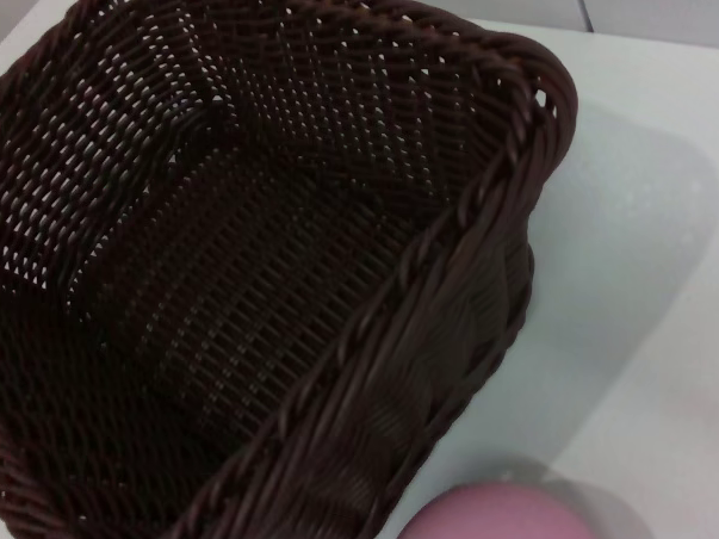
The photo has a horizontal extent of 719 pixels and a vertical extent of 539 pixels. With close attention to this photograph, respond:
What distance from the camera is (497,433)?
26.9 centimetres

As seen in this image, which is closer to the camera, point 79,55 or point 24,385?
point 24,385

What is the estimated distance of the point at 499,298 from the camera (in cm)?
24.3

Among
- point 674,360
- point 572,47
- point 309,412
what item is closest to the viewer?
point 309,412

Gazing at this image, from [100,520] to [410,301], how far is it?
0.112 meters

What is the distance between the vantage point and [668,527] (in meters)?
0.229

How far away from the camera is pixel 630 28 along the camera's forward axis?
0.332 metres

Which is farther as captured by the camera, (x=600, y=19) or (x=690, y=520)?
(x=600, y=19)

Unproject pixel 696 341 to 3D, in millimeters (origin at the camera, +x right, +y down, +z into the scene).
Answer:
(118, 25, 255)

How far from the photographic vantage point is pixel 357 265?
1.068 ft

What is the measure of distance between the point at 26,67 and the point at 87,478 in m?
0.222

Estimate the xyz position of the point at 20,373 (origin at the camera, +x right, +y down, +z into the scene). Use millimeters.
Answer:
(-128, 39, 276)

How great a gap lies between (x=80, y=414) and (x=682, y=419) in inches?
8.38

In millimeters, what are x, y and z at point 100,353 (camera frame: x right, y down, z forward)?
(-125, 41, 351)

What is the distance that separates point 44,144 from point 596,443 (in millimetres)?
297

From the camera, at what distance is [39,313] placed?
14.09 inches

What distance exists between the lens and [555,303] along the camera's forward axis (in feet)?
0.939

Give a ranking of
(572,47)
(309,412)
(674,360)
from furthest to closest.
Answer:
(572,47), (674,360), (309,412)

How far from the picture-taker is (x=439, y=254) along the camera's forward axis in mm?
185

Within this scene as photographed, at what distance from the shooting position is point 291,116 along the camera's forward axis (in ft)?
1.138

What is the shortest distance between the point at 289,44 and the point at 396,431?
0.172m

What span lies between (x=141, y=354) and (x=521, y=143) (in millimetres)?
234

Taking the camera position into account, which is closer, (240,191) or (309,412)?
(309,412)
